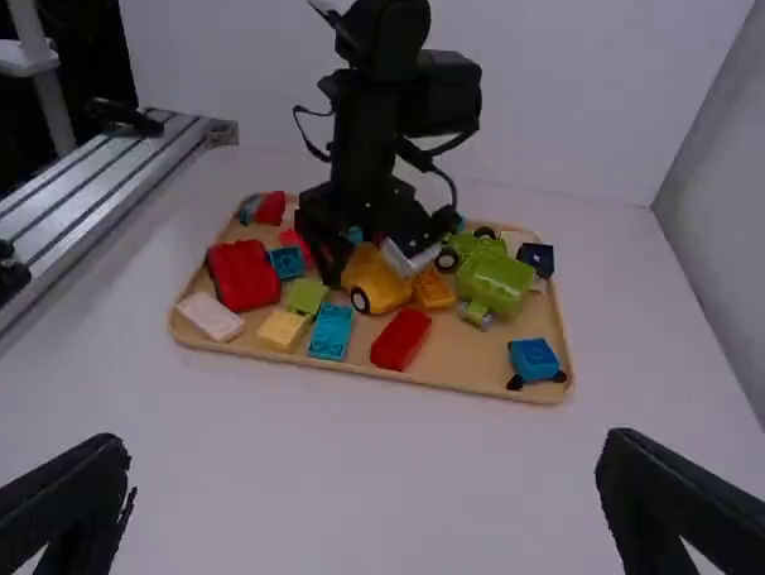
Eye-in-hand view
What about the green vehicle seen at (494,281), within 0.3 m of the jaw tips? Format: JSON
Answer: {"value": false}
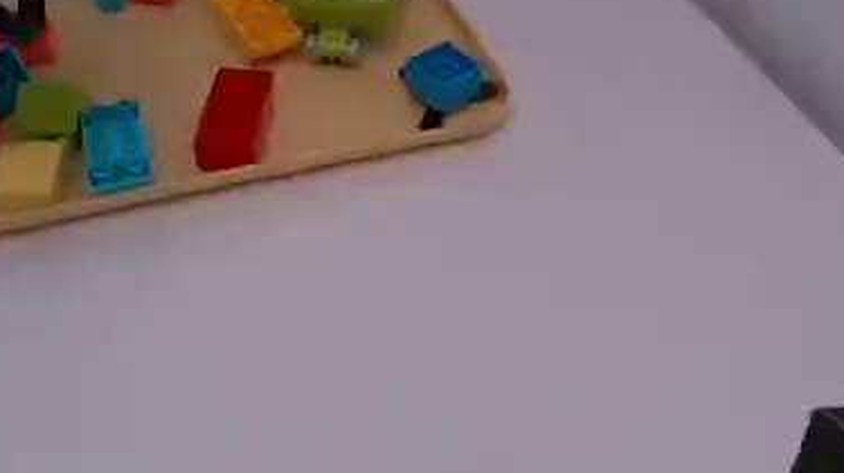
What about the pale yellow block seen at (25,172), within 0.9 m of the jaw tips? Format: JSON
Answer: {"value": true}
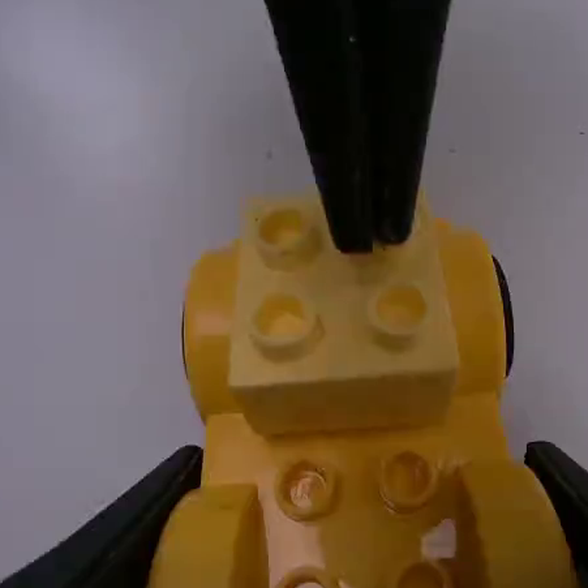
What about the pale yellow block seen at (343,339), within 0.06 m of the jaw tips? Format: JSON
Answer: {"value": true}
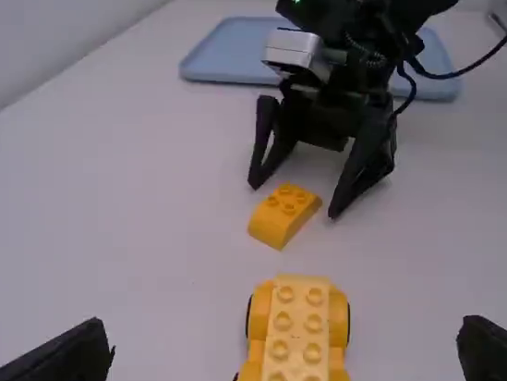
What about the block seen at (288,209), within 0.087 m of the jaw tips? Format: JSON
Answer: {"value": false}
